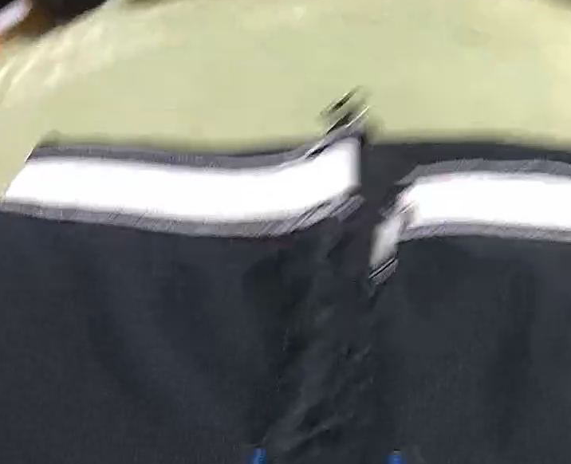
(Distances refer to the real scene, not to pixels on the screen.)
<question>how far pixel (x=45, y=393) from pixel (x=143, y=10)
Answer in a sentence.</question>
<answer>The direct distance between pixel (x=45, y=393) and pixel (x=143, y=10) works out to 75.8 centimeters.</answer>
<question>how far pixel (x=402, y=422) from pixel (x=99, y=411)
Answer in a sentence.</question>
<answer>The direct distance between pixel (x=402, y=422) and pixel (x=99, y=411) works out to 11.9 centimeters.</answer>
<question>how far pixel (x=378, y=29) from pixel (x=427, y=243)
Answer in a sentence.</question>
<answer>The direct distance between pixel (x=378, y=29) and pixel (x=427, y=243) works out to 34.0 centimeters.</answer>
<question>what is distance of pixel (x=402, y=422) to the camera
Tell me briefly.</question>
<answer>From the lens, pixel (x=402, y=422) is about 15.8 centimeters away.</answer>
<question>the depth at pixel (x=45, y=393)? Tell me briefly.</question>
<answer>The camera sees pixel (x=45, y=393) at a depth of 18.7 centimeters.</answer>
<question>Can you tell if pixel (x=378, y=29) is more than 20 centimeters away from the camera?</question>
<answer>Yes.</answer>
